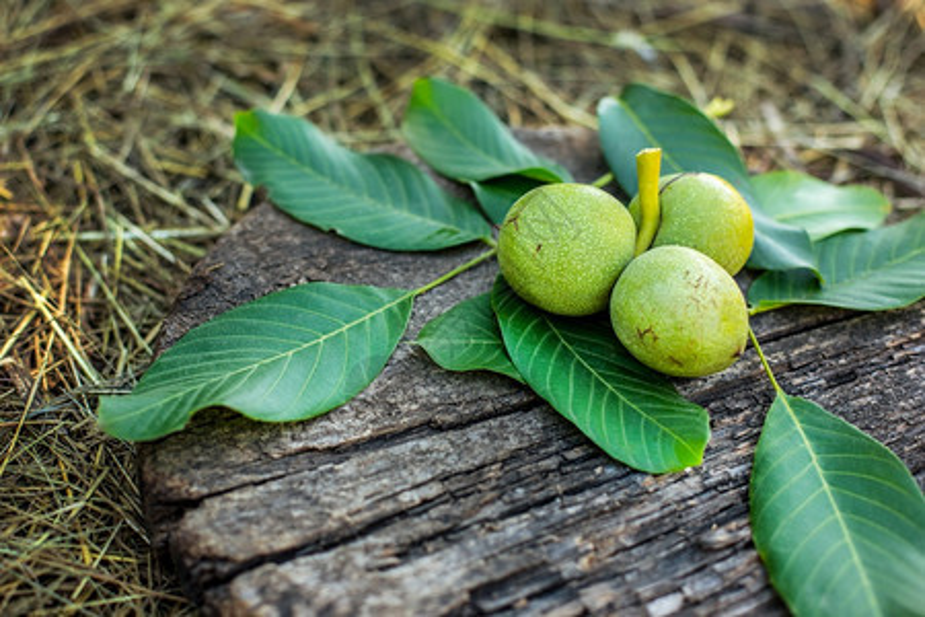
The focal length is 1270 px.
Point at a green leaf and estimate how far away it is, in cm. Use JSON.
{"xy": [268, 360], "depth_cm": 42.6}
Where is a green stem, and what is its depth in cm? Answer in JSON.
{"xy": [648, 196], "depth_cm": 44.3}
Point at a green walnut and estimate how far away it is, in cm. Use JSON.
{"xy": [566, 247], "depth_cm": 43.1}
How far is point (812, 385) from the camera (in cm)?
45.5
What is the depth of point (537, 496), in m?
0.41
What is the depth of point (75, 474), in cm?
44.0
